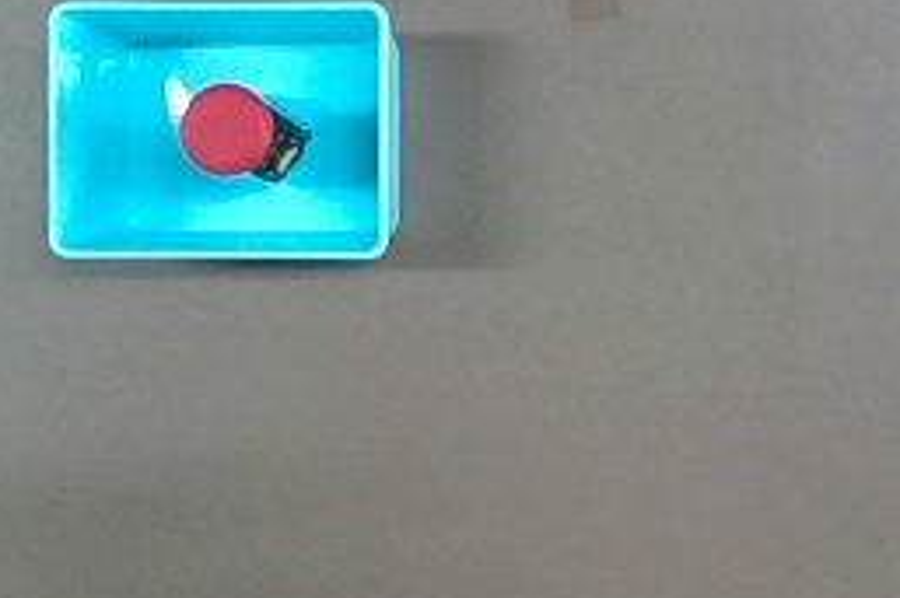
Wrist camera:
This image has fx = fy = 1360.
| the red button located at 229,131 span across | 37 millimeters |
